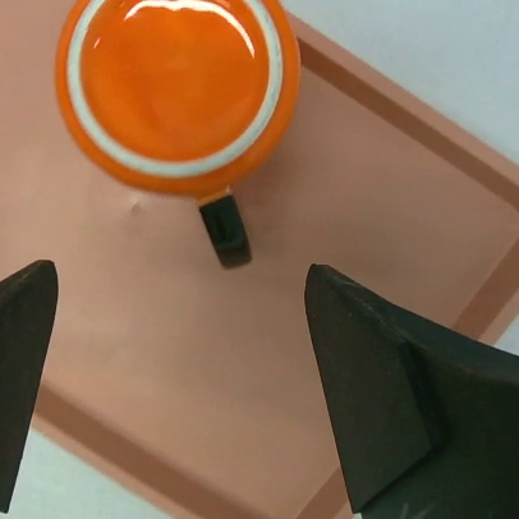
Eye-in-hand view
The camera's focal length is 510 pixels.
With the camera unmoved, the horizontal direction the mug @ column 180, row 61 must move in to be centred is right.
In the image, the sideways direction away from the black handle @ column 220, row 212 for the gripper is left.
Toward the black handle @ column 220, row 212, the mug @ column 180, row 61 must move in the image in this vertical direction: down.
